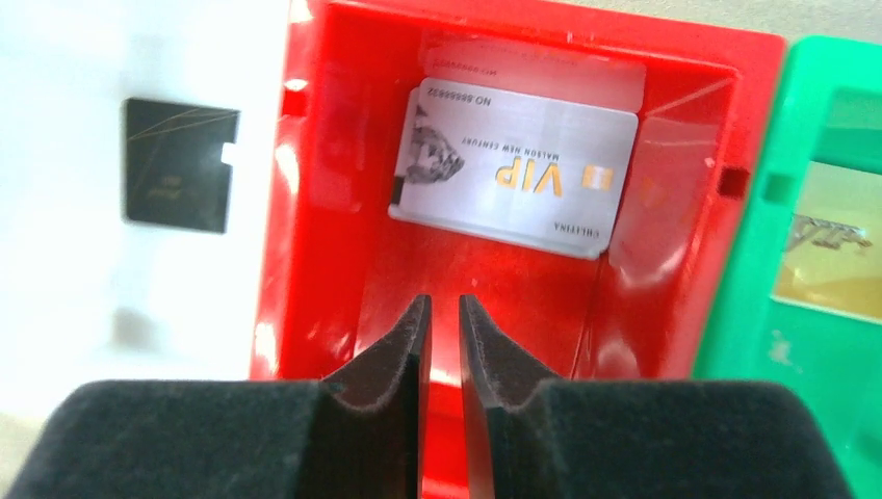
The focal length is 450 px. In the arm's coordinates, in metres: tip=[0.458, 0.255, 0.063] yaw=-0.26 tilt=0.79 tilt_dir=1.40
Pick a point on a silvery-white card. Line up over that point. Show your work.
Silvery-white card: at (513, 166)
Spot straight below the gripper: (455, 279)
Offset right in the image ≈ 0.024 m
Offset up in the image ≈ 0.048 m
Image right, in the arm's axes = (cos(yaw), sin(yaw)) = (cos(-0.26), sin(-0.26)) = (0.966, -0.257)
Image up, in the arm's axes = (-sin(yaw), cos(yaw)) = (0.257, 0.966)
Move = offset right · image right + offset up · image up = 0.024 · (0.966, -0.257) + 0.048 · (0.257, 0.966) = (0.036, 0.040) m
Target = tip + move = (0.458, 0.255) + (0.036, 0.040) = (0.494, 0.295) m
Length of the move = √(0.036² + 0.040²) = 0.054 m
Already lined up (within 0.02 m)? 0.054 ≥ 0.02, so no
